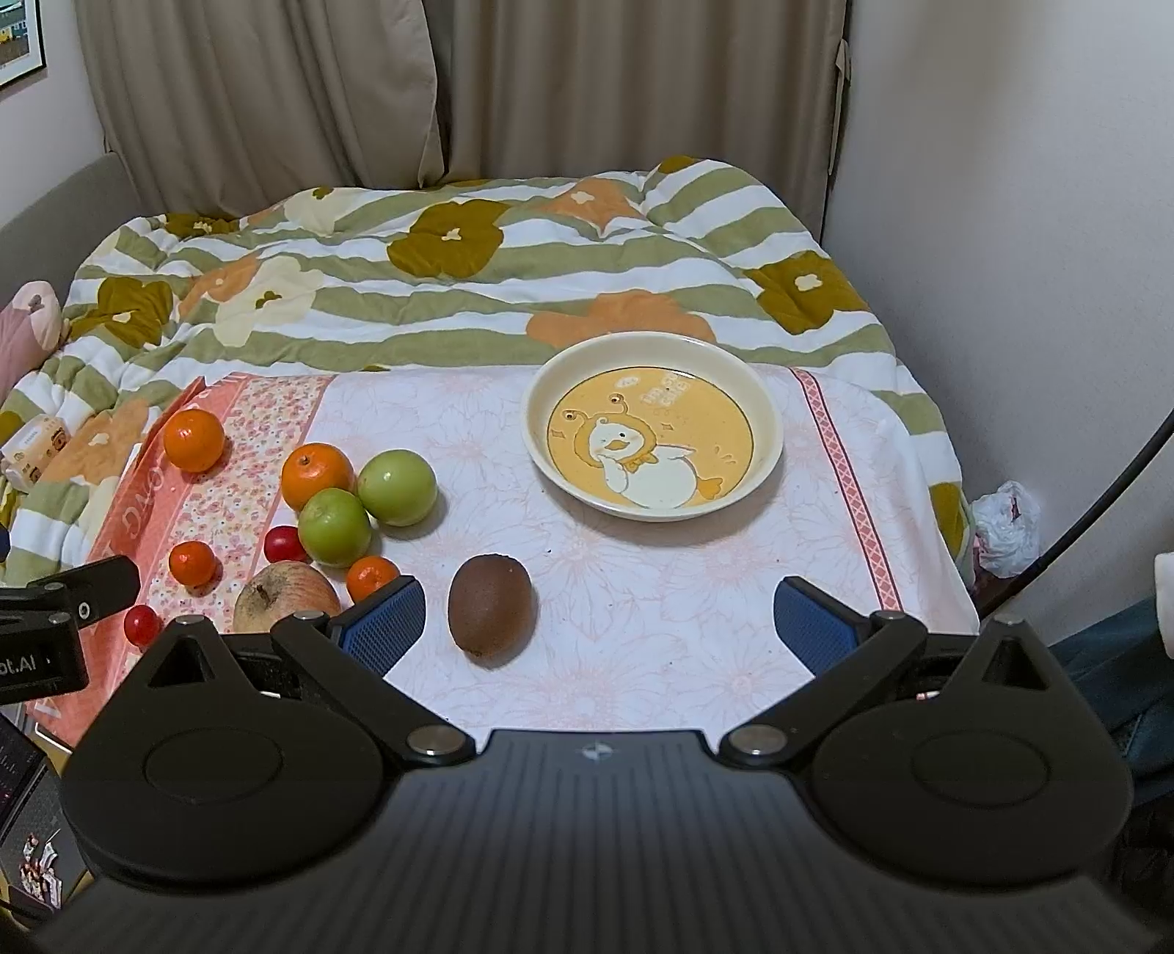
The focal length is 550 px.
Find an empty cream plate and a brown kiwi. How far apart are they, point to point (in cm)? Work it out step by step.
Empty cream plate: pixel (764, 412), depth ≈ 42.7 cm
Brown kiwi: pixel (490, 604), depth ≈ 30.8 cm
Offset in the image plane ≈ 23.2 cm
Depth offset = 42.7 − 30.8 = 11.9 cm
Straight-line distance = √(offset in the image plane² + depth offset²) = √(23.2² + 11.9²) = 26.1 cm
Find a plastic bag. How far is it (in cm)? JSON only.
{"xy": [1010, 522], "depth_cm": 68.3}
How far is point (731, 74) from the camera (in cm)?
115.5
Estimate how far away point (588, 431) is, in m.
0.44
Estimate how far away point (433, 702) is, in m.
0.29
